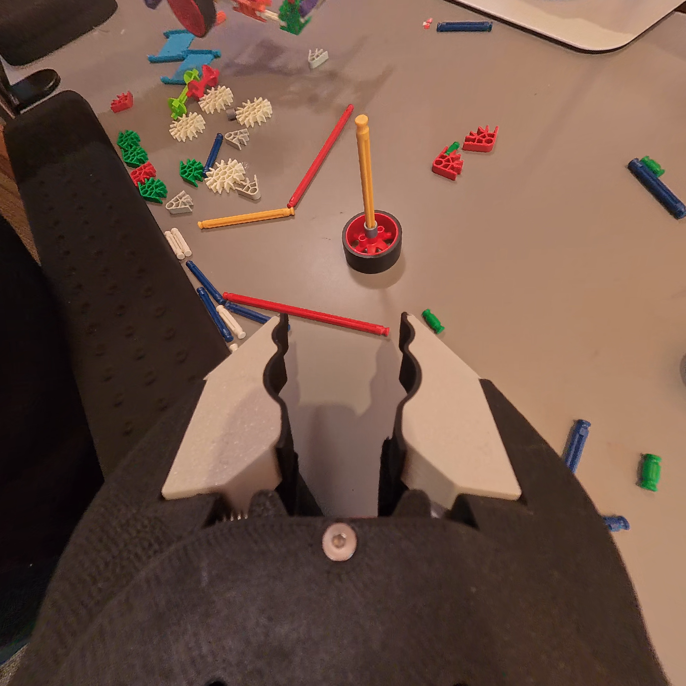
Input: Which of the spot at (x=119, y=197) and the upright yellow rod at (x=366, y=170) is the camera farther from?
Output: Probably the spot at (x=119, y=197).
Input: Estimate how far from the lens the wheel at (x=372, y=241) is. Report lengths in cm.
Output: Approximately 20.8 cm.
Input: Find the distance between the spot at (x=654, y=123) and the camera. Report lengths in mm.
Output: It's about 224 mm away.
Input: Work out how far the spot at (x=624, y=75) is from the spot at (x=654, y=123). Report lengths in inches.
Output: About 2.4 in.
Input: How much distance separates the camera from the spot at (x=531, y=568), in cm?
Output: 5.0 cm from the camera.
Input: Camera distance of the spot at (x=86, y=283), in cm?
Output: The depth is 22.6 cm.
